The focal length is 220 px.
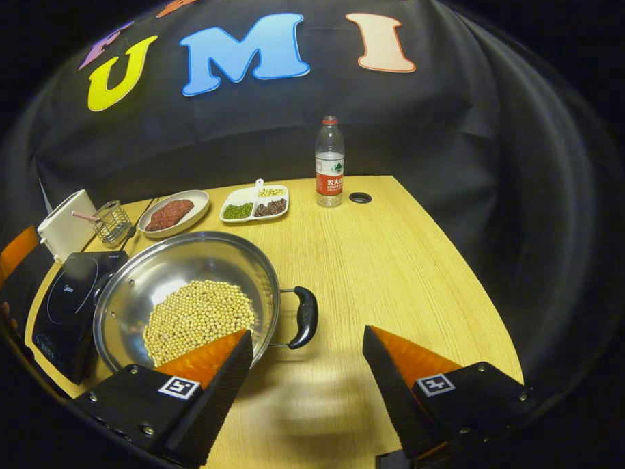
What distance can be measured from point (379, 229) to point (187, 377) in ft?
1.334

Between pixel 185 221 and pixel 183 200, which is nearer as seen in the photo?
pixel 185 221

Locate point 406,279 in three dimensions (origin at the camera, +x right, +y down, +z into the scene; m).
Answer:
(0.146, 0.077, 0.312)

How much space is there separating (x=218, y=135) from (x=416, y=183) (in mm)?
616

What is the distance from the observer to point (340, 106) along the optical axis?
0.493 meters

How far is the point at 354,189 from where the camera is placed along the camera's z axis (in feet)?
1.863

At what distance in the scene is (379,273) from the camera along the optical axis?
0.326m

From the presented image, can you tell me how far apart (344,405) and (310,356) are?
0.263 ft

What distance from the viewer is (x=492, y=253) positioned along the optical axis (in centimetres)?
61.1

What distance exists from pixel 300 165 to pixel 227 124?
0.253 metres

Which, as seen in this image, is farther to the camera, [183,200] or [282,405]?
[183,200]

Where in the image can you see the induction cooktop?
(67, 299)

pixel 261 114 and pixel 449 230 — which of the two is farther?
pixel 449 230

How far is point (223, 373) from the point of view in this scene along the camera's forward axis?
0.081 meters

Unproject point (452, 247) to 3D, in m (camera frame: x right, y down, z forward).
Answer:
(0.270, 0.024, 0.363)

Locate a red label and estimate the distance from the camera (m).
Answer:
[329, 184], 0.460 m

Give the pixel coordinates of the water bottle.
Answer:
[329,145]

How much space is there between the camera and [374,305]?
280mm

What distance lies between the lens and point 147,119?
17.14 inches

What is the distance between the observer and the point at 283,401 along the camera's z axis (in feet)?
0.564
